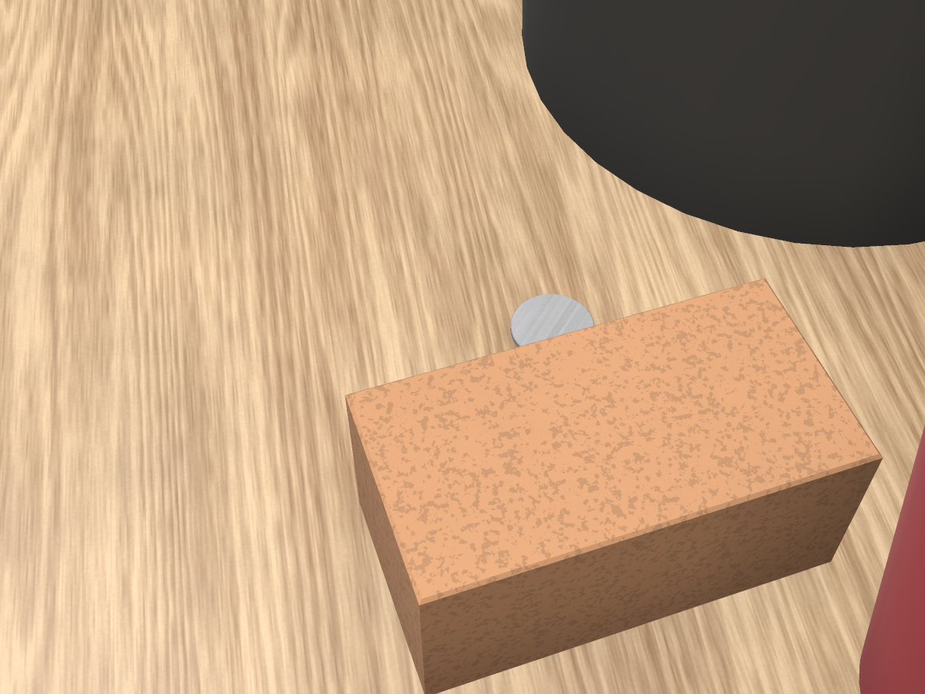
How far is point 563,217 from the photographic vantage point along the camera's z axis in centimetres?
37.0

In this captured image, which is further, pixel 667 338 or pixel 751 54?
pixel 751 54

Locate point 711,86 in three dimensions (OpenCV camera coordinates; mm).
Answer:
(67, -70, 330)

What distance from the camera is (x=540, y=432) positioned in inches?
10.39

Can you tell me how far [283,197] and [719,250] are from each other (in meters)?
0.13

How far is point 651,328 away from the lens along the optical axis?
281mm

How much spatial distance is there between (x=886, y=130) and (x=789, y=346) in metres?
0.08

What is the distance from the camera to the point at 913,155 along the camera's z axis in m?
0.33

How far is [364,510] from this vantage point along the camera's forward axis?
0.30 meters

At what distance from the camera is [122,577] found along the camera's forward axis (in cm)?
29.7

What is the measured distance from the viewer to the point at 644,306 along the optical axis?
1.143 ft

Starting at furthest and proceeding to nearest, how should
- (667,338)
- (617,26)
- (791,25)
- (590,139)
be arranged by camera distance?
(590,139)
(617,26)
(791,25)
(667,338)

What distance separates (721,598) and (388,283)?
0.13 meters

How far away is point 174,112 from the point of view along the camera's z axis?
399 mm

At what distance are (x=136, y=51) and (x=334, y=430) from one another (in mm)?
174

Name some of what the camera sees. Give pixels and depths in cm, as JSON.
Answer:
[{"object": "box", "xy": [603, 480], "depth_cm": 25.7}]

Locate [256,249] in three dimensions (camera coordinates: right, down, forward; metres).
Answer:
(-0.061, -0.029, 0.362)

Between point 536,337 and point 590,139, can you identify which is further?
point 590,139
